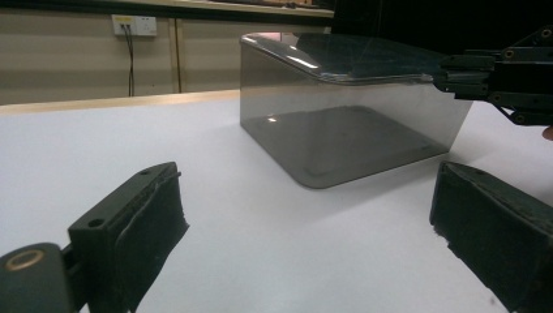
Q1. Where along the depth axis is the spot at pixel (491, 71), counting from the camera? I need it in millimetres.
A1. 231 millimeters

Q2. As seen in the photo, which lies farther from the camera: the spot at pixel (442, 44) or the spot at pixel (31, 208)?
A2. The spot at pixel (442, 44)

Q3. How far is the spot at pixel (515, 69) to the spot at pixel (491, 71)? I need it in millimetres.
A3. 16 millimeters

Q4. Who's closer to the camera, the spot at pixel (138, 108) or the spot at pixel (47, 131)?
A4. The spot at pixel (47, 131)

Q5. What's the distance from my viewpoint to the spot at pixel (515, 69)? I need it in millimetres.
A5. 223 millimeters

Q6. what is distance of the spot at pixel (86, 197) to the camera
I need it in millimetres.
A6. 217 millimeters

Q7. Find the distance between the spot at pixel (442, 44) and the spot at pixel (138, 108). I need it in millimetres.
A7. 1382 millimeters

